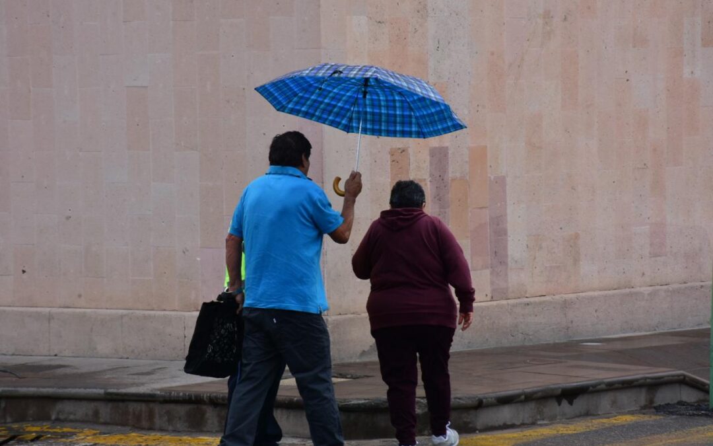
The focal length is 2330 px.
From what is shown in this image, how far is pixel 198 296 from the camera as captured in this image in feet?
72.6

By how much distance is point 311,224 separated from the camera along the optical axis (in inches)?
531

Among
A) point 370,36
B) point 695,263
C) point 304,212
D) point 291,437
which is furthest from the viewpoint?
point 695,263

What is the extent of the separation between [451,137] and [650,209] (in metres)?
3.88

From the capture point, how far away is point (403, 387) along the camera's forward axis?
14773 mm

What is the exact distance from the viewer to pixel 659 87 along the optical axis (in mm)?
26250

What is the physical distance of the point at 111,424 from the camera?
17703 mm

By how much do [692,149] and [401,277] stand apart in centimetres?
1256

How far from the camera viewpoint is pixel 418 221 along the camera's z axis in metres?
15.1

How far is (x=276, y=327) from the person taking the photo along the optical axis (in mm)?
13234

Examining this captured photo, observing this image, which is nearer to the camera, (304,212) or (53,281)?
(304,212)

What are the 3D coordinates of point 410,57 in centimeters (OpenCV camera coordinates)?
(52, -161, 2264)

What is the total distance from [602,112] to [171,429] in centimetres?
944

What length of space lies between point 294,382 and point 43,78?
5841 mm

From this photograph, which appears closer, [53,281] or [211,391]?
[211,391]

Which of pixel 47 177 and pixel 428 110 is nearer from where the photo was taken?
pixel 428 110

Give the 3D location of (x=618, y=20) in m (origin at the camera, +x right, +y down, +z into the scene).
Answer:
(2.89, -2.22, 25.61)

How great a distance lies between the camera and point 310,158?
21312 mm

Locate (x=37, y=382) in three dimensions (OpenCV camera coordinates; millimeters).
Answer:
(-2600, 1301, 18953)

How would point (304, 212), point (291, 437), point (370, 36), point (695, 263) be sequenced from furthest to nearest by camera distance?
point (695, 263)
point (370, 36)
point (291, 437)
point (304, 212)

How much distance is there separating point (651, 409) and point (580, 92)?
710 centimetres

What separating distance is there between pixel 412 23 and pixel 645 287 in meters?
5.23

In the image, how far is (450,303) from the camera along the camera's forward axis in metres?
14.9
